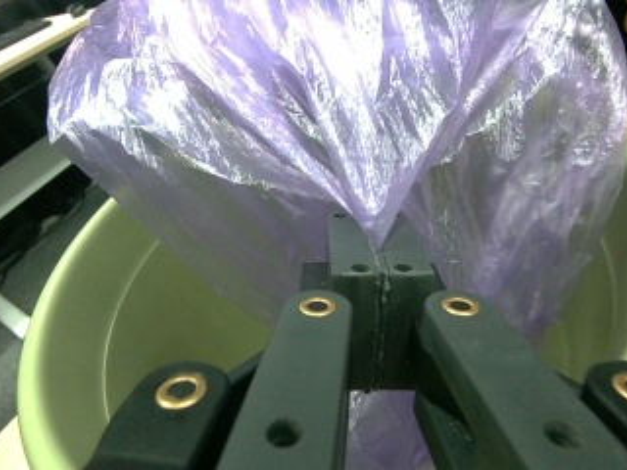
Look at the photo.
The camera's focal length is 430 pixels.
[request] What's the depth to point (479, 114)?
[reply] Approx. 10.6 cm
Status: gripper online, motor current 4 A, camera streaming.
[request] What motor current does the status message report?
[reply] The reported motor current is 4 A.
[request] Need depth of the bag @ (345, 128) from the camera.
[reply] Approx. 10.4 cm
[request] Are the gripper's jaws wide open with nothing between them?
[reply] No, they are closed on plastic.
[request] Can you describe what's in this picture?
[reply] A dark gripper is pinching a thin purple plastic bag over a light green round bin.
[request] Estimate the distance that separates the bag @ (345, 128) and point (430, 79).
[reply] Approx. 2.5 cm
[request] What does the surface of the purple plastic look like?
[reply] It is shiny, slightly see-through and covered in creases.
